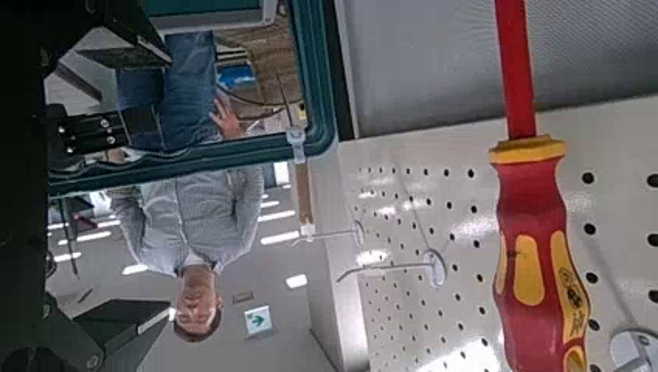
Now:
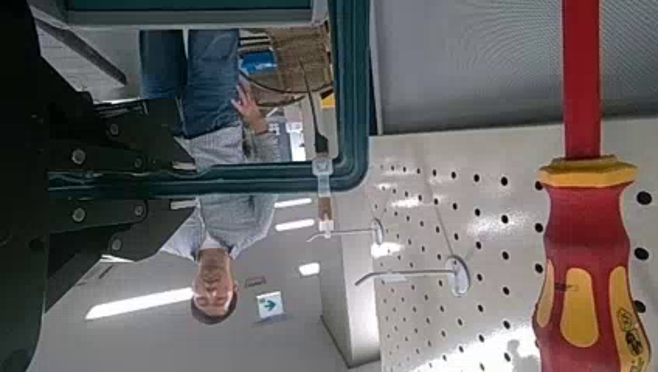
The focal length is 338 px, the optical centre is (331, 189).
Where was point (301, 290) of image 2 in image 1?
[289, 302]
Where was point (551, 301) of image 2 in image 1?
[505, 268]
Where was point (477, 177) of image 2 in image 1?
[447, 172]
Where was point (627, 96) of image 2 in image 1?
[571, 90]
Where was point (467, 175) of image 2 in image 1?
[438, 171]
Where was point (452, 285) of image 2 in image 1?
[430, 278]
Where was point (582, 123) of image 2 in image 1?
[519, 107]
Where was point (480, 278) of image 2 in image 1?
[455, 268]
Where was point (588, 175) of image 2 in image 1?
[526, 151]
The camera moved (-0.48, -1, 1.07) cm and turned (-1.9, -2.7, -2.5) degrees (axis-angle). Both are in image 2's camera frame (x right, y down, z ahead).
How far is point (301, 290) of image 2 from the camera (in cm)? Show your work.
Same point in image 1: (289, 302)
Lens distortion: small
Corrected for the turn = (289, 302) rotated by (1.9, 2.7, 2.5) degrees = (301, 288)
Shift in y = 288 - 290 = -2 px, too small to triangulate
Depth by eye ≈ 320.2 cm
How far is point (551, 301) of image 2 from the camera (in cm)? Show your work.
Same point in image 1: (505, 268)
Lens distortion: small
Corrected for the turn = (505, 268) rotated by (1.9, 2.7, 2.5) degrees = (521, 266)
Shift in y = 266 - 301 = -35 px
Pixels from centre = 266 - 189 = 77 px
Depth = (focal length * move down - pixels from centre * move ahead) / shift = (338 * (-1) - 77 * 1.07) / (-35) = (-338 - 82.39) / (-35) = -420.39 / (-35) = 12.0 cm
